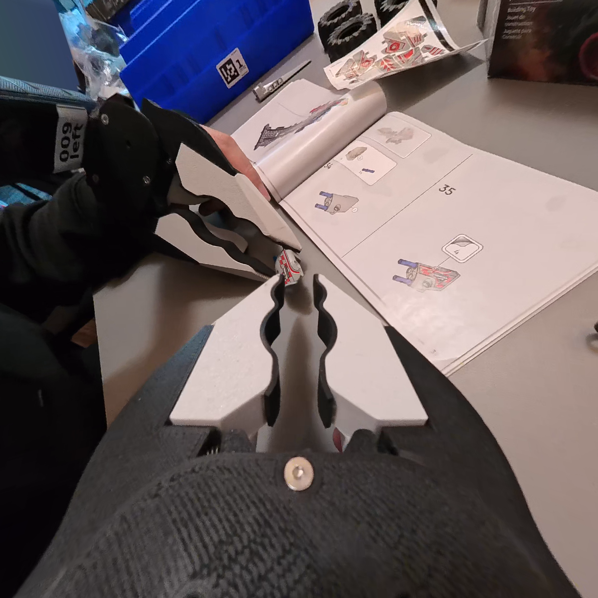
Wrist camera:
1. As seen in the photo, which lies farther from the camera: the point at <349, 249> or the point at <267, 401>?
A: the point at <267, 401> B: the point at <349, 249>
B
2. As seen in the photo, which lies farther from the camera: the point at <438, 271> or the point at <268, 85>?
A: the point at <438, 271> B: the point at <268, 85>
B
3. As seen in the photo, which lies farther from the camera: the point at <478, 11> or the point at <486, 267>?
A: the point at <486, 267> B: the point at <478, 11>
B
4. What's the range from the camera to the point at <463, 5>?
A: 130mm B: 254mm
B
5. Distance from the point at <478, 11> to the point at <486, 267>?
A: 649mm B: 285mm C: 430mm
B
